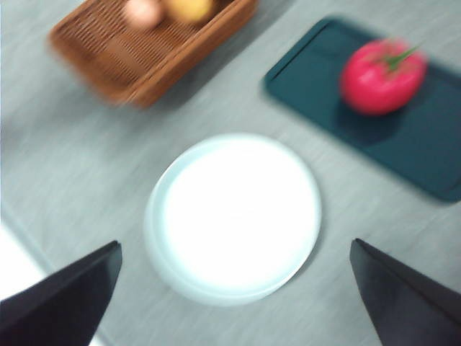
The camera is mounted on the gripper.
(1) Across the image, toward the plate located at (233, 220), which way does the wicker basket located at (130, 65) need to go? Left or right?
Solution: right
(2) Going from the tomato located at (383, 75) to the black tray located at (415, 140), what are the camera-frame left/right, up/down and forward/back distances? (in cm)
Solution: right by 4.8 centimetres; down by 6.4 centimetres; forward by 2.9 centimetres
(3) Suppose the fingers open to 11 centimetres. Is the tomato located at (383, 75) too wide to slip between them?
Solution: no
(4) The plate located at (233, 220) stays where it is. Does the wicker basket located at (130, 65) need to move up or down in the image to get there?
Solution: down
